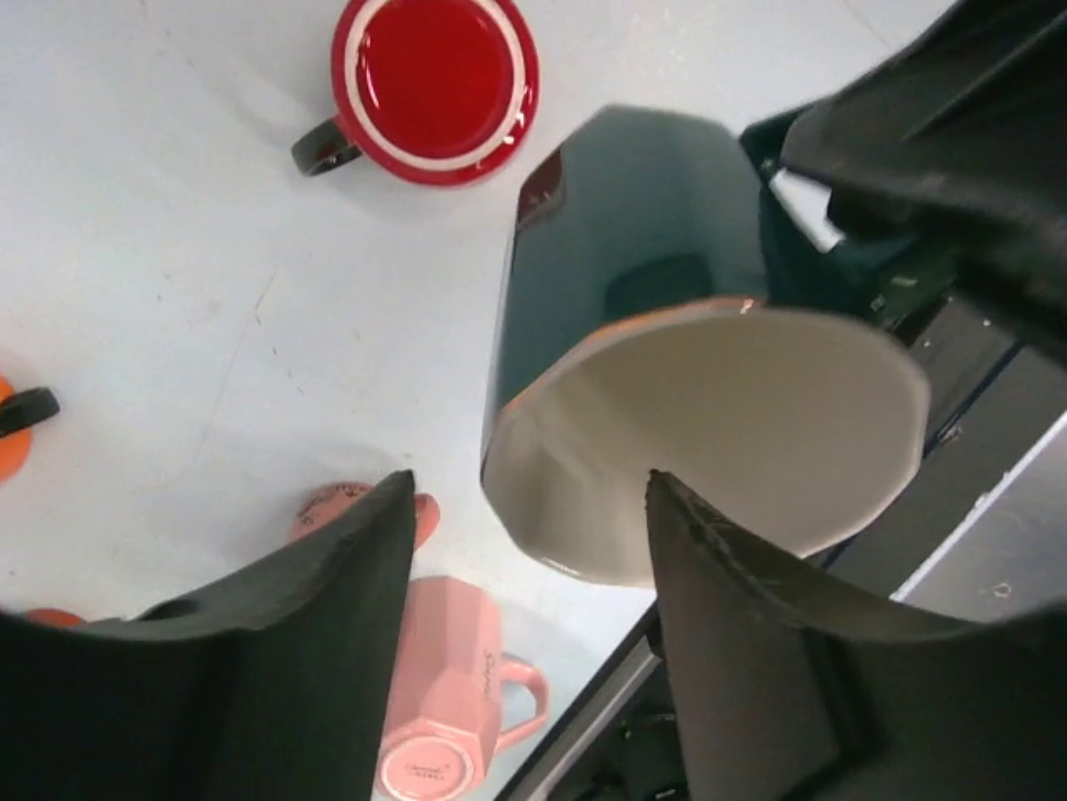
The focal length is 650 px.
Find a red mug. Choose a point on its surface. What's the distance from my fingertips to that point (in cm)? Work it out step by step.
Where the fingertips would meet: at (531, 483), depth ≈ 14.9 cm
Red mug: at (434, 84), depth ≈ 25.3 cm
Forward = object depth - fingertip depth = 25.3 - 14.9 = 10.4 cm
Right of the fingertips ≈ -3.9 cm
Down from the fingertips ≈ -14.3 cm
Straight-line distance = sqrt(forward^2 + right^2 + down^2) = sqrt(10.4^2 + (-3.9)^2 + (-14.3)^2) = 18.1 cm
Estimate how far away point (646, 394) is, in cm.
15.5
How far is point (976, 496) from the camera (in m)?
0.432
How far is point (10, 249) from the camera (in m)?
0.337
